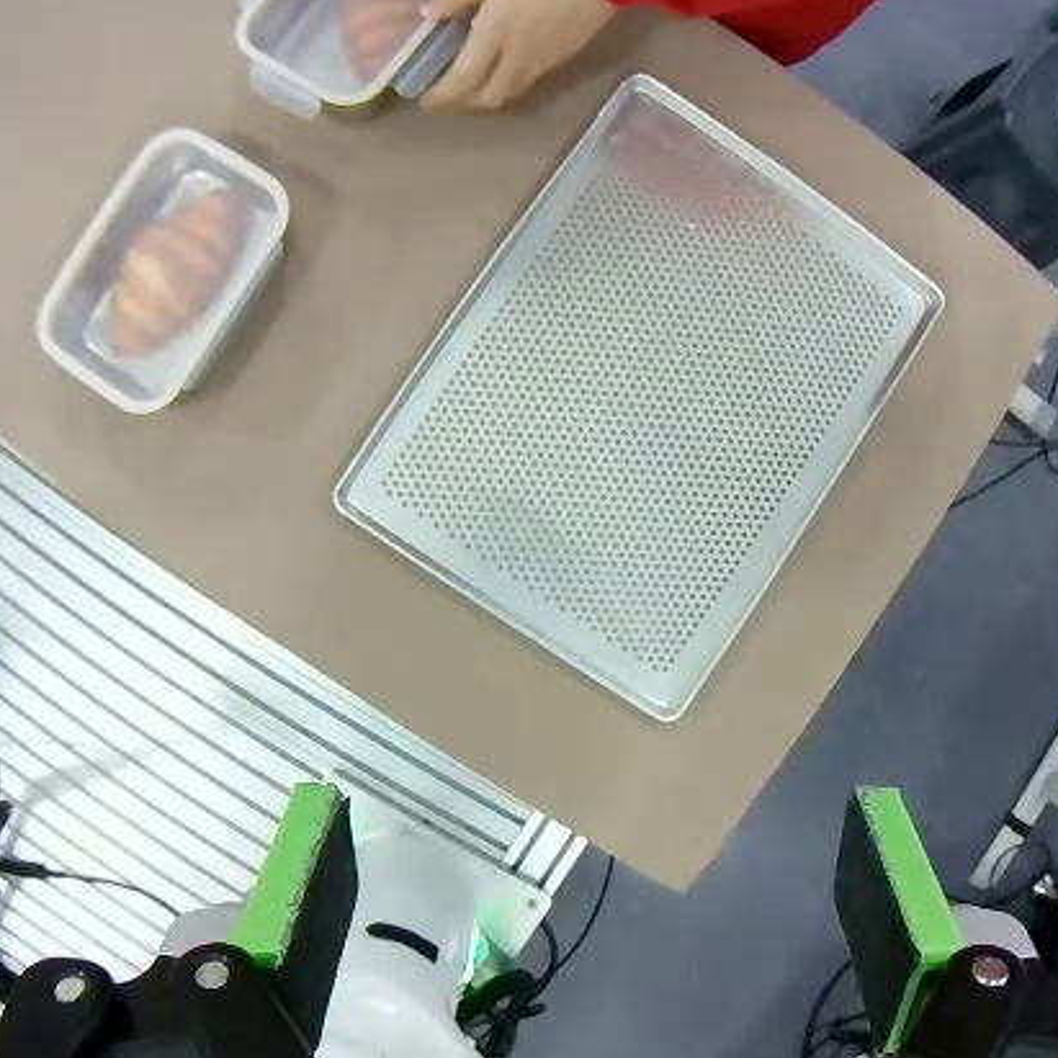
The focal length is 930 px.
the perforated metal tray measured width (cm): 30.5
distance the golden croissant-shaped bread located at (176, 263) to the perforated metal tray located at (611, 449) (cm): 34.8
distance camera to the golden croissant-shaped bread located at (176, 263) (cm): 60.1
